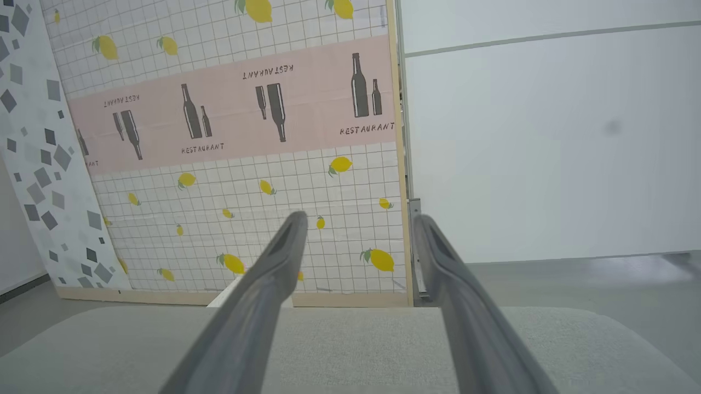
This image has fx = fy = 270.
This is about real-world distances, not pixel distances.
Going straight from pixel (415, 327) to pixel (252, 30) covers 93.1 cm.
The distance separating pixel (510, 281) and pixel (568, 306) is roughly 21.1 cm.
Pixel (510, 281) sits 108.8 cm from the camera.
Pixel (568, 306) is at a depth of 90.3 cm.
The scene depth at pixel (373, 156) is 87.5 cm.
